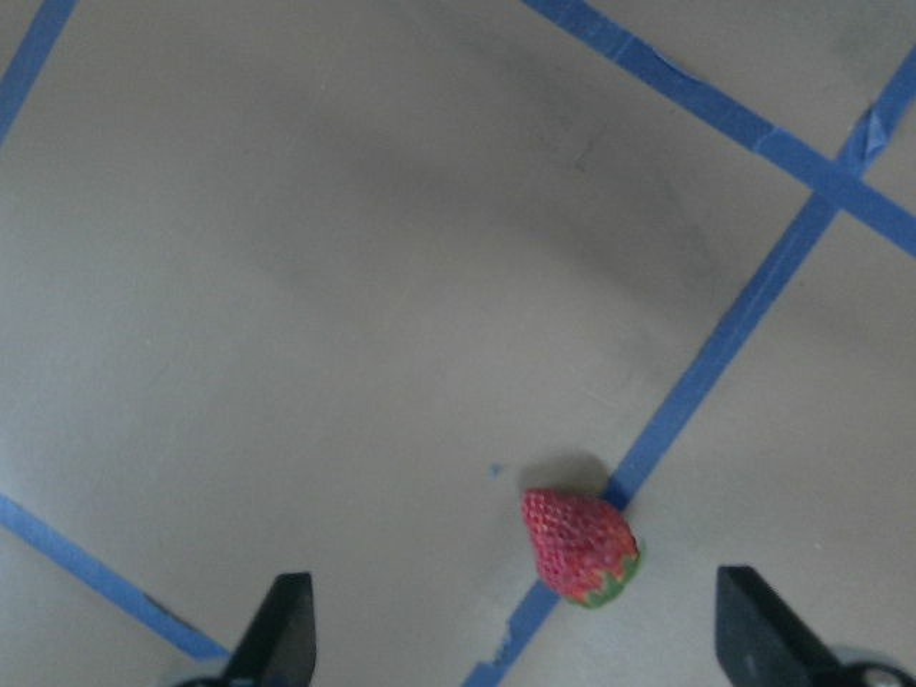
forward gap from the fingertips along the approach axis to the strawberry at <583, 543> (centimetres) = 3.0
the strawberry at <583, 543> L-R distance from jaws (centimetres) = right 2.3
